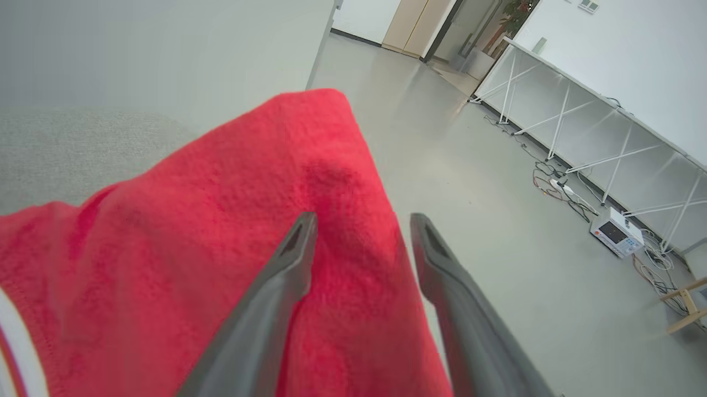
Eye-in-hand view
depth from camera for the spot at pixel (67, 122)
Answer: Approx. 0.28 m.
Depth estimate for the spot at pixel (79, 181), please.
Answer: Approx. 0.24 m.
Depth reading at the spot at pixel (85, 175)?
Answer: Approx. 0.24 m.
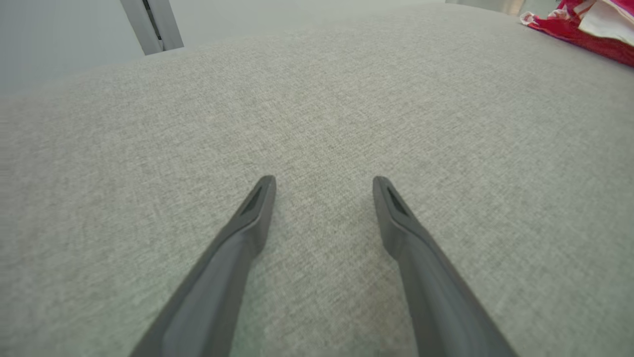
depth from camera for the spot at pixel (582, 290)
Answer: Approx. 0.09 m.
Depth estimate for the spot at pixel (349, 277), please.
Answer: Approx. 0.09 m.
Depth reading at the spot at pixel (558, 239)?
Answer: Approx. 0.10 m.
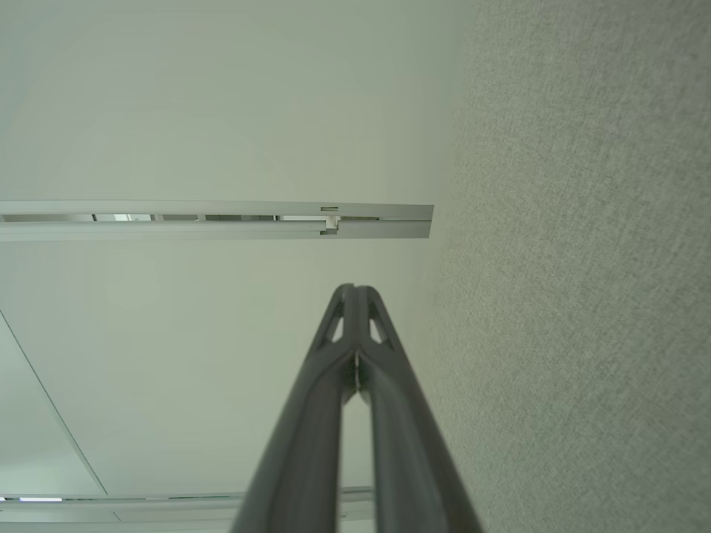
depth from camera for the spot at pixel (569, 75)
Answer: Approx. 0.19 m.
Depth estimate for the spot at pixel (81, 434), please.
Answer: Approx. 0.94 m.
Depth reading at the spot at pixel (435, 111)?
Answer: Approx. 0.65 m.
